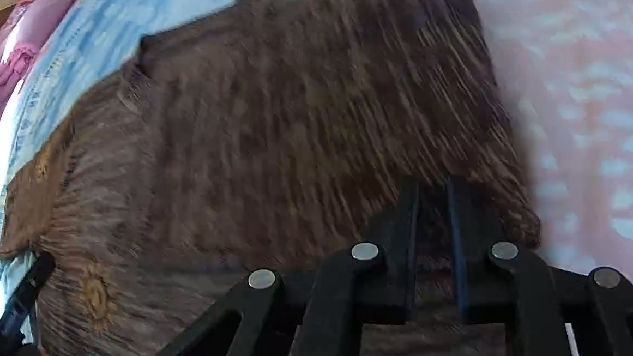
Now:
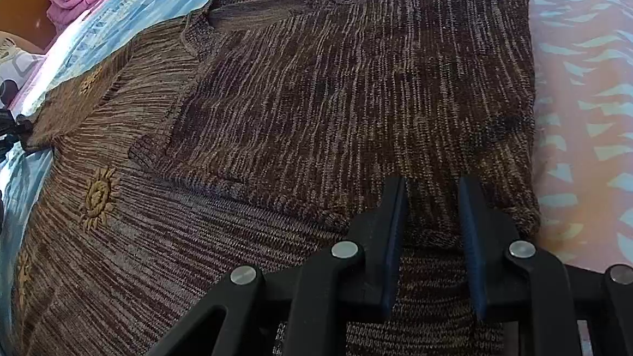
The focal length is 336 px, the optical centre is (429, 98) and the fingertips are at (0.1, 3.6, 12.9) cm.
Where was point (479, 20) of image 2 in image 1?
[423, 15]
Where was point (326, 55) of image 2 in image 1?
[273, 89]
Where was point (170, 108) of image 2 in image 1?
[133, 184]
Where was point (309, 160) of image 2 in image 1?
[292, 211]
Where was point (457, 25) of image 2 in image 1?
[400, 27]
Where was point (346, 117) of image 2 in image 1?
[314, 155]
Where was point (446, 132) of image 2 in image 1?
[424, 151]
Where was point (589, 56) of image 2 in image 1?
[546, 35]
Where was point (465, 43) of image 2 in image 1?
[414, 45]
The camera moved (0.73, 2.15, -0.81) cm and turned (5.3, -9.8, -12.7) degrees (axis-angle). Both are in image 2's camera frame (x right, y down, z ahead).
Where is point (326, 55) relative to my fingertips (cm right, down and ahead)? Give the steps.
In image 1: (273, 89)
Lens distortion: small
Without the rotation = (273, 89) rotated by (-5.3, 9.8, 12.7) degrees = (340, 94)
Disparity in y = 94 − 55 = 39 px
Pixels from centre = 94 − 98 = -4 px
Depth = (focal length × move down − pixels from centre × move ahead) ÷ disparity = (336 × 2.15 − (-4) × (-0.81)) ÷ 39 = (722.4 − 3.24) ÷ 39 = 719.16 ÷ 39 = 18.4 cm
Right of the camera ≈ -5.9 cm
Down from the camera ≈ -2.4 cm
Offset = (right, down, depth) − fingertips = (-5.9, -2.4, 18.4) − (0.1, 3.6, 12.9) = (-6.0, -6.0, 5.5) cm
Is that point where the fingertips would close? no
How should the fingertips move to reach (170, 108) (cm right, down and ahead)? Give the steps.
In image 1: (133, 184)
Lens distortion: noticeable, but triangulation still works here
Without the rotation = (133, 184) rotated by (-5.3, 9.8, 12.7) degrees = (205, 150)
Disparity in y = 150 − 108 = 42 px
Pixels from centre = 150 − 98 = 52 px
Depth = (focal length × move down − pixels from centre × move ahead) ÷ disparity = (336 × 2.15 − 52 × (-0.81)) ÷ 42 = (722.4 − (-42.12)) ÷ 42 = 764.52 ÷ 42 = 18.2 cm
Right of the camera ≈ -18.0 cm
Down from the camera ≈ 0.7 cm
Offset = (right, down, depth) − fingertips = (-18.0, 0.7, 18.2) − (0.1, 3.6, 12.9) = (-18.1, -2.9, 5.3) cm
Is that point where the fingertips would close? no
